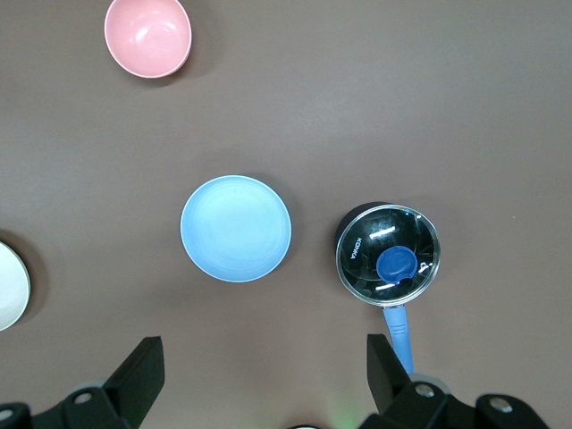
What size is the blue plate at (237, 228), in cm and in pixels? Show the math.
Actual size ≈ 20.1 cm
Edges: (180, 229), (291, 229)
Apparent size = 291 − 180 = 111 px
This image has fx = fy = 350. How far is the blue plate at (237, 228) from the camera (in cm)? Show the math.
Depth = focal length × actual size ÷ apparent size = 350 × 20.1 ÷ 111 = 63.4 cm
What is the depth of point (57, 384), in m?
0.71
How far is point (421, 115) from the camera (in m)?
0.61
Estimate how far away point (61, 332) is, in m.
0.69
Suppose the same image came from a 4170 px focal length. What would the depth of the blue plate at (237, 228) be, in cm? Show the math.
Depth = focal length × actual size ÷ apparent size = 4170 × 20.1 ÷ 111 = 755.1 cm
